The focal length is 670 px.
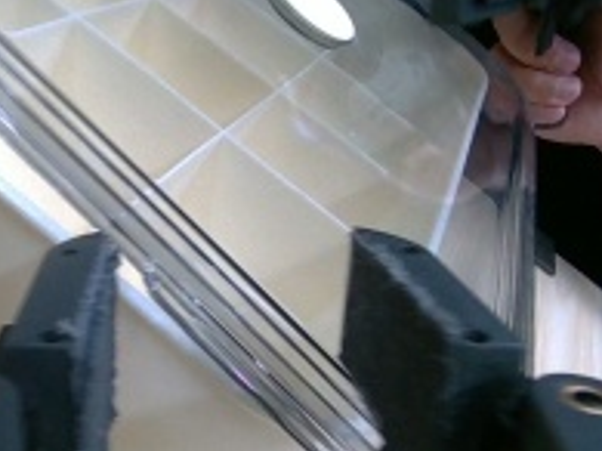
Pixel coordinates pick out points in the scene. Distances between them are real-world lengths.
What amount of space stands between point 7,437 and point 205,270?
0.164ft

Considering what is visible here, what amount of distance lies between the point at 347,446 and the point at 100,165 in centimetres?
5.7

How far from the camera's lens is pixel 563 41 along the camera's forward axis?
361 millimetres

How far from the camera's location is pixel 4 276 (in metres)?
0.109

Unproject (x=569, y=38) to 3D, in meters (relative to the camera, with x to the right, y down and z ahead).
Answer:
(0.134, -0.096, 0.378)

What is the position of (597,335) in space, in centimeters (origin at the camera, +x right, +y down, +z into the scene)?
(16.1, 6.1, 40.7)

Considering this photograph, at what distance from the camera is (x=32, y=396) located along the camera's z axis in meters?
0.069

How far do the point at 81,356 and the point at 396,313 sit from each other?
0.041m

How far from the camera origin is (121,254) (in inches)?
4.12

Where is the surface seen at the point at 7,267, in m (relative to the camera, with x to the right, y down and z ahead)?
(-0.050, 0.007, 0.108)

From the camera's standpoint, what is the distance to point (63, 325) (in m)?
0.074

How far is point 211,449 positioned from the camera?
4.45 inches

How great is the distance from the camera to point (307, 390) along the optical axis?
0.100 metres

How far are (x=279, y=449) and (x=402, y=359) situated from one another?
0.035 m

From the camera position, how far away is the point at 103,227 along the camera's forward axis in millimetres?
103

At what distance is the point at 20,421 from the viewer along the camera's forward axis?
0.062 m
